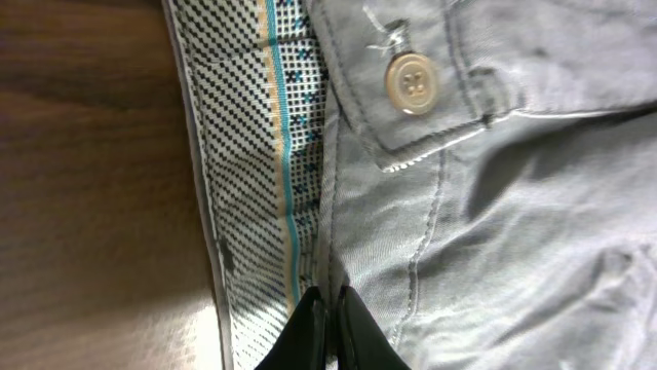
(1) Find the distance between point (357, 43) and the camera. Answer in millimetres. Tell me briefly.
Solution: The estimated depth of point (357, 43) from the camera is 91mm.
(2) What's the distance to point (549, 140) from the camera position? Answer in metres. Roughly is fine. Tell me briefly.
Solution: The camera sees point (549, 140) at a depth of 0.14m.
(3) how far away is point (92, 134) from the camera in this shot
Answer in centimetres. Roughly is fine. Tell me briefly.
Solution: The estimated depth of point (92, 134) from the camera is 7cm.
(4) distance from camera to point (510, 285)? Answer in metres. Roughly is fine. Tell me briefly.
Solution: Point (510, 285) lies at roughly 0.15m from the camera.
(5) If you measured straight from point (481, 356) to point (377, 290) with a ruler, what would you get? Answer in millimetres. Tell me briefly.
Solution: From point (481, 356) to point (377, 290) it is 85mm.
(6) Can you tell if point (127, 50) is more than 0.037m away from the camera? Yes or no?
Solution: yes
